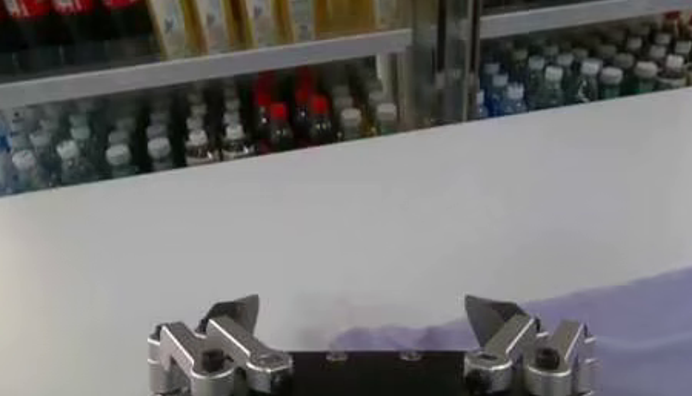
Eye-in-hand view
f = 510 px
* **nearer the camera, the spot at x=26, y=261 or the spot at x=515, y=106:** The spot at x=26, y=261.
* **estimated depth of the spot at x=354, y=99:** 105.9 centimeters.
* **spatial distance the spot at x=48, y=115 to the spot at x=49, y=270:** 85.0 centimeters.
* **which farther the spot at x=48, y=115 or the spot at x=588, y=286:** The spot at x=48, y=115.
